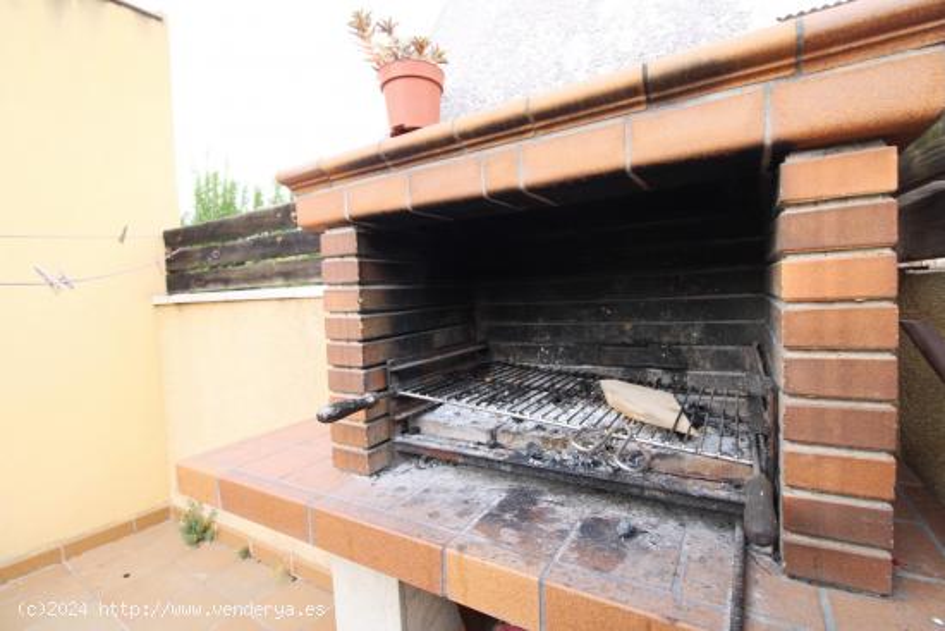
How far from the camera would you say the terracotta flower pot is, in inches? Roughly is fine.
Answer: 39 inches.
Give me the direct distance from the brick pillar at (837, 361) to the terracotta flower pot at (411, 93). (Unit: inches) Roughly is fine.
Answer: 31 inches.
Which one is deeper in the image, the brick pillar at (837, 361) or the potted plant?
Answer: The potted plant.
Where along the depth axis is the red brick at (837, 227), counting from the camera, in inches? Roughly is fine.
Answer: 23 inches.
How much further away from here is the point at (621, 9) than the point at (289, 513), in inches? Roughly is fine.
Answer: 6 inches.
